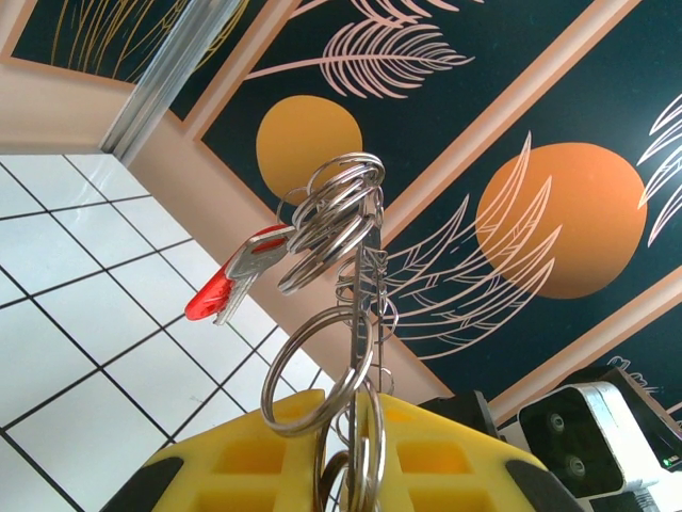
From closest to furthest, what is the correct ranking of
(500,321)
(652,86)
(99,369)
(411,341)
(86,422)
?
(86,422), (99,369), (652,86), (500,321), (411,341)

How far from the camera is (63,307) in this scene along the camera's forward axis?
43.5 centimetres

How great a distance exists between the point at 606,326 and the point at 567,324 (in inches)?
2.14

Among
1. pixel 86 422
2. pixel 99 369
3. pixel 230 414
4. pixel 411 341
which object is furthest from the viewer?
pixel 411 341

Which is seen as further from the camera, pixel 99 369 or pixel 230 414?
pixel 230 414

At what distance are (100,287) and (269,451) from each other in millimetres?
493

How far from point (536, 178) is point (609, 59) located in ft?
0.56

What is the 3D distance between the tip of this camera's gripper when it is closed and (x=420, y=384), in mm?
670

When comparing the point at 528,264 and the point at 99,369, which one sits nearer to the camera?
the point at 99,369

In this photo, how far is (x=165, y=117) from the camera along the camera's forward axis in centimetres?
72.0

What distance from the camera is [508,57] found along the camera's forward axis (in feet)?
1.89

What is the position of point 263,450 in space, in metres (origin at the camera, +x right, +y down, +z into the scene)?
(-0.013, 0.033, 0.073)

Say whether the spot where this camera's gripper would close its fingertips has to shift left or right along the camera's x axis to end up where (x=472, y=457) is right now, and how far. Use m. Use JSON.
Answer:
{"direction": "right", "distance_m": 0.020}

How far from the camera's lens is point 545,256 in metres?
0.63

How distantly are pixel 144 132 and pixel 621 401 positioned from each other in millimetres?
766

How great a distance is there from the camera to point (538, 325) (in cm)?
65.4

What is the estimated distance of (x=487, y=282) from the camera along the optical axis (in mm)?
657

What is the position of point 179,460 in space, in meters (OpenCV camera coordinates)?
(-0.025, 0.031, 0.064)

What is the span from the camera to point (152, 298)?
0.54 meters

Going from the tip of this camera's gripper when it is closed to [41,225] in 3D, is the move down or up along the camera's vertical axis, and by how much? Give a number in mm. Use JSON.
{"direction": "up", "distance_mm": 73}

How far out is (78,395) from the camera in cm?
38.5

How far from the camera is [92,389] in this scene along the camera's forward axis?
397mm

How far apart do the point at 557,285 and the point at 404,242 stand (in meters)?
0.24

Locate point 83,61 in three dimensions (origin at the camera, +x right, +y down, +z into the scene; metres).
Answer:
(-0.344, -0.265, 0.562)

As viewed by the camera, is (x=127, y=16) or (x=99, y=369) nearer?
(x=99, y=369)

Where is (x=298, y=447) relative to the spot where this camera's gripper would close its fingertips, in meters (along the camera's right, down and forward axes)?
(-0.008, -0.003, -0.024)

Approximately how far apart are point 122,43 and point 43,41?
0.371 feet
